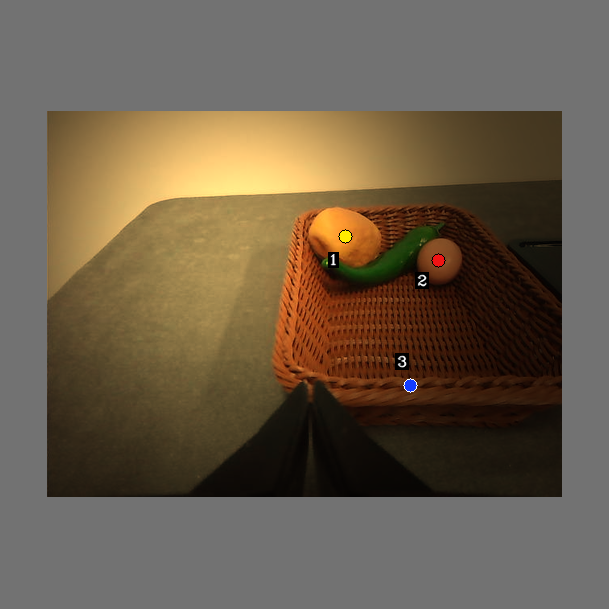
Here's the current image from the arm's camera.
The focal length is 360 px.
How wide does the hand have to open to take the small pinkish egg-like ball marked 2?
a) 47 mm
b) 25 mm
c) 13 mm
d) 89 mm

a

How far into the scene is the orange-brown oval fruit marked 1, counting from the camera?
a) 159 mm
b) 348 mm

b

